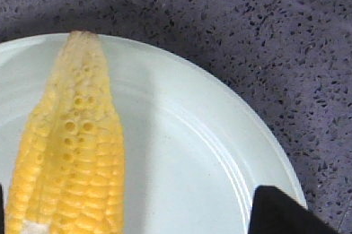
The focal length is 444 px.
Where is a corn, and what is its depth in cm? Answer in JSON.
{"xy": [73, 175], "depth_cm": 14.6}
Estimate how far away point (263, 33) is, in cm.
20.4
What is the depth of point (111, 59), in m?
0.170
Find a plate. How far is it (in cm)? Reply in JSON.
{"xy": [203, 175], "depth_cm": 19.0}
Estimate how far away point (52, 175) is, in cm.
14.6
